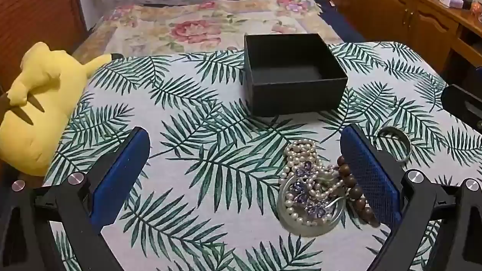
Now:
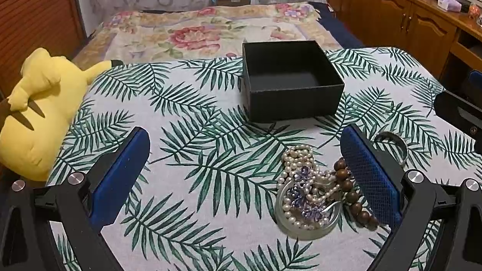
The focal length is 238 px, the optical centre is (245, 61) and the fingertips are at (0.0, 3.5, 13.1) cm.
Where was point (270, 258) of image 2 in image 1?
[272, 255]
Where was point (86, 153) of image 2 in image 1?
[85, 147]
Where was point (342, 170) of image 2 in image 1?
[345, 166]
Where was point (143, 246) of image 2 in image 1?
[143, 243]
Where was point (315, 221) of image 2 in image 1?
[318, 217]
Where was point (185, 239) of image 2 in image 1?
[185, 235]
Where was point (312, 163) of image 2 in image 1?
[315, 158]
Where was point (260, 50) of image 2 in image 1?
[262, 42]
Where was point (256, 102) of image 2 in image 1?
[258, 95]
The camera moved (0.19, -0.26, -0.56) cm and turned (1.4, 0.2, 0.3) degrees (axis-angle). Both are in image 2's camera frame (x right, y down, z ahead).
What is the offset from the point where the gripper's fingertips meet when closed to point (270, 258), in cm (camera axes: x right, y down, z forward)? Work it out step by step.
Match in image 1: (272, 255)
Lens distortion: too large to triangulate
Depth ~ 16.2 cm
Right of the camera ~ 2.3 cm
Down from the camera ~ 18.3 cm
Offset = (right, down, depth) - fingertips = (2.3, 18.3, 16.2) - (0.0, 3.5, 13.1) = (2.3, 14.8, 3.1) cm
Would closing now pinch that exact spot? no
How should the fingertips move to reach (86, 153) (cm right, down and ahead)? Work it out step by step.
Match in image 1: (85, 147)
Lens distortion: too large to triangulate
Depth ~ 25.1 cm
Right of the camera ~ -21.5 cm
Down from the camera ~ 12.5 cm
Offset = (right, down, depth) - fingertips = (-21.5, 12.5, 25.1) - (0.0, 3.5, 13.1) = (-21.5, 9.0, 12.0) cm
Would closing now pinch that exact spot? no
